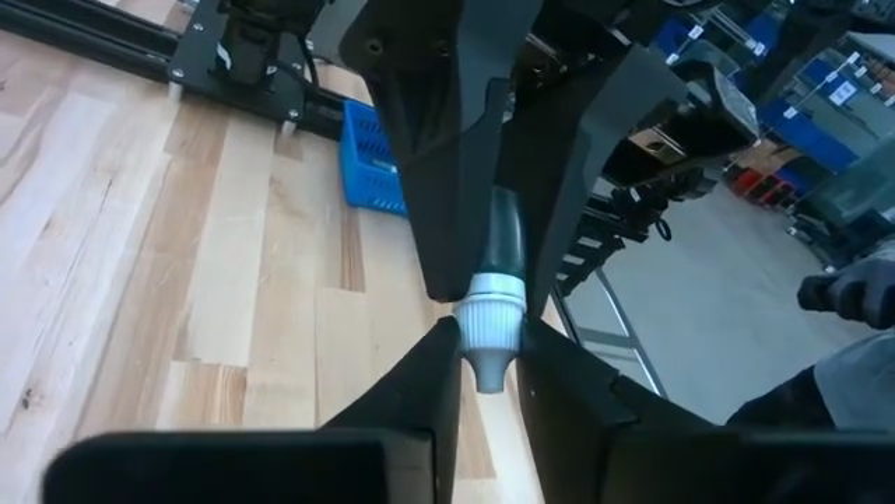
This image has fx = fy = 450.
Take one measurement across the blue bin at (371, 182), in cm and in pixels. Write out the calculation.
Real span ~ 12.0 cm
Opposite edges: (352, 101), (377, 209)
Span in pixels = sqrt((377 - 352)**2 + (209 - 101)**2) = 111 px
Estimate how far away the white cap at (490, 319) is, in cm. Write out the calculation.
Real span ~ 2.7 cm
Opposite edges: (490, 273), (490, 392)
Span in pixels = 392 - 273 = 119 px
Depth = focal length * real span / span in pixels = 450 * 2.7 / 119 = 10.2 cm
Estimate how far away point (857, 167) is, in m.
4.068
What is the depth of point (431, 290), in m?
0.108
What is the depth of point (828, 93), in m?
3.787
